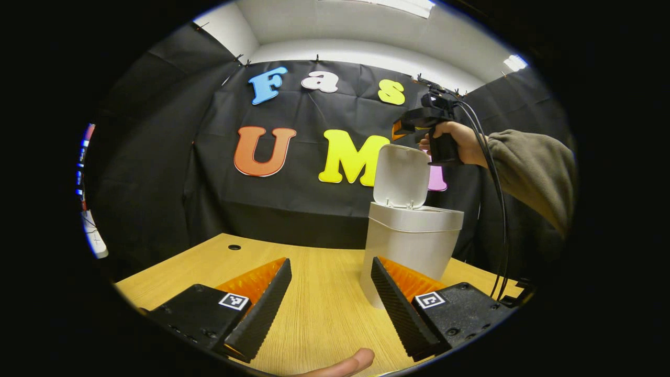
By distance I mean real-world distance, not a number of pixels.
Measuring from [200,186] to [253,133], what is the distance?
15.34 inches

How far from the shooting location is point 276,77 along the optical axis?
70.0cm

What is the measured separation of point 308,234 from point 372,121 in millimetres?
720

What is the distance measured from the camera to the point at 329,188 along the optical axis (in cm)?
73.9

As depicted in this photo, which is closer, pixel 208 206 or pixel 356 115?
pixel 208 206

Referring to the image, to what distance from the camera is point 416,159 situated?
418 millimetres

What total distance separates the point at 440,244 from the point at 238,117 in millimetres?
963

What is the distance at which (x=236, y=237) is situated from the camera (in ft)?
2.05

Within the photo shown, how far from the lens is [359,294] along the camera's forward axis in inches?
13.62

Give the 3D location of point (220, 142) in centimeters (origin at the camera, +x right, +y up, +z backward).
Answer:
(-54.5, 28.0, -63.9)

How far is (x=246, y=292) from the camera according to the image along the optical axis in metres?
0.08

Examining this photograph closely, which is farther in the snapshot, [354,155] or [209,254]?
[354,155]

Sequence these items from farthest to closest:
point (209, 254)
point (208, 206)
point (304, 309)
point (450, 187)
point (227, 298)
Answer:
point (450, 187), point (208, 206), point (209, 254), point (304, 309), point (227, 298)

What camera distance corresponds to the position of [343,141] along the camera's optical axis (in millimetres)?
761

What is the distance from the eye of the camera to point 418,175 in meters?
0.42

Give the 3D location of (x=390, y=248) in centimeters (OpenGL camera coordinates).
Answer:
(10.2, -11.3, -27.3)

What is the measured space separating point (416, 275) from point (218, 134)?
92.1 centimetres

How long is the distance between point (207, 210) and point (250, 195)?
25.3 cm

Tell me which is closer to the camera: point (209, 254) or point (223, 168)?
point (209, 254)

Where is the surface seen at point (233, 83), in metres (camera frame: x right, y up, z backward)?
(-0.594, 0.741, -0.642)

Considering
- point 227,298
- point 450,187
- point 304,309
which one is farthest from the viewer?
point 450,187

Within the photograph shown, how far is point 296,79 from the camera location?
72.6 centimetres

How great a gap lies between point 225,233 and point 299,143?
59.2 cm
